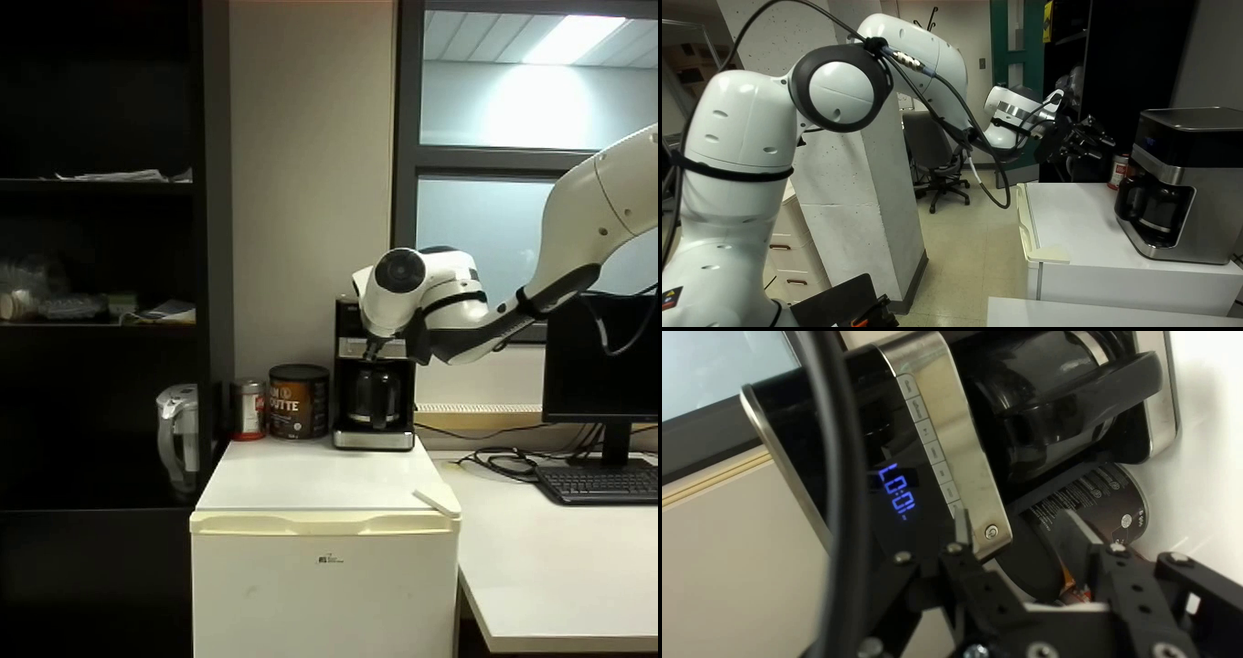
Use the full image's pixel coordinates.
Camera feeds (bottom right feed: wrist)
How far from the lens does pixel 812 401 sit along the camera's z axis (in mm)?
205

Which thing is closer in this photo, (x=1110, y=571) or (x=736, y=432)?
(x=1110, y=571)

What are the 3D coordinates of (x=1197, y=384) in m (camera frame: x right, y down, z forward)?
(0.226, -0.103, 0.309)

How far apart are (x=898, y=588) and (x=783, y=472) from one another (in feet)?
0.47

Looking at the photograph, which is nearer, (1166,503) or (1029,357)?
(1029,357)

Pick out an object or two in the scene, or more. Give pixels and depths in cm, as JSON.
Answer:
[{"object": "round power button", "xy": [992, 532], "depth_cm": 28.0}, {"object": "blue lit display", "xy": [897, 491], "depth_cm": 23.9}]

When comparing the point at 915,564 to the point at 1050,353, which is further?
the point at 1050,353

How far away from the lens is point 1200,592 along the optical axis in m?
0.10

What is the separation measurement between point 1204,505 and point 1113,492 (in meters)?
0.09

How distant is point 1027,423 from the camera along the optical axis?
0.24 m

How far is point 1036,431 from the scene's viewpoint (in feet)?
0.79

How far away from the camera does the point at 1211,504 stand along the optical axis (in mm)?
356

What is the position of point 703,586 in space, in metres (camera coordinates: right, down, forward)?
(-0.333, 0.121, 0.444)

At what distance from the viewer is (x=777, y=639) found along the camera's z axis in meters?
0.50

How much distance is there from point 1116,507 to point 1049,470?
4.27 inches

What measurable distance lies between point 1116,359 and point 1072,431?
0.363 feet

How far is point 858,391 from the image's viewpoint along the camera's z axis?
0.21m

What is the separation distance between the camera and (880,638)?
0.09 metres
